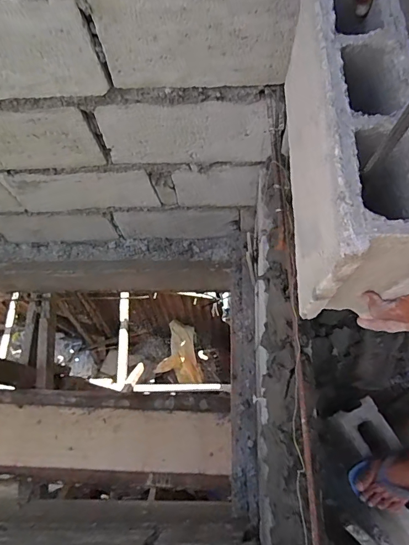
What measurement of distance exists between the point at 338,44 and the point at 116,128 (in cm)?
55.7

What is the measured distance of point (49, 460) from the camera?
1.501m

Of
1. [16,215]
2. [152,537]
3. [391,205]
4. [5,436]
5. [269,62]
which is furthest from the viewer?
[5,436]

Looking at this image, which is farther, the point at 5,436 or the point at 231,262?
the point at 5,436

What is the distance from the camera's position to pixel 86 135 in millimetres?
852

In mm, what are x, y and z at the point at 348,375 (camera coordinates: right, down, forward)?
(410, 287, 1147)

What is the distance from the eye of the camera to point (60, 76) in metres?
0.701

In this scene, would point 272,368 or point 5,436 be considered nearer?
point 272,368

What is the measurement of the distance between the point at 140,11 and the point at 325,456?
112.7cm

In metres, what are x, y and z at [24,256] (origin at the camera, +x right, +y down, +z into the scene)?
(-0.631, -0.064, 1.401)

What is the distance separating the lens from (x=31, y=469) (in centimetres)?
148.9

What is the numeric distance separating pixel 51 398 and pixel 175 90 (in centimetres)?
131.5

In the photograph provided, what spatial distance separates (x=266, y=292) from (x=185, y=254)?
58.0 centimetres

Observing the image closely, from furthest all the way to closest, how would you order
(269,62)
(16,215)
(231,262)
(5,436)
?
1. (5,436)
2. (231,262)
3. (16,215)
4. (269,62)

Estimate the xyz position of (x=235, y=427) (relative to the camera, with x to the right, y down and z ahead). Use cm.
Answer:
(9.8, 47.9, 128.5)

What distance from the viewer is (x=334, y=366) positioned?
3.763 ft

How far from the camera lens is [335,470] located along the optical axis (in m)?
1.109

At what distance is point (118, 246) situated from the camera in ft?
4.488

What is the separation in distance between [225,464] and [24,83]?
4.388ft

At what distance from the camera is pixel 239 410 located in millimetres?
1273

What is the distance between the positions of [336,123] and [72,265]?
1.230 metres

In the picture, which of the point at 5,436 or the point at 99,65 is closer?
the point at 99,65

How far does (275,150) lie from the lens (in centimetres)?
67.7
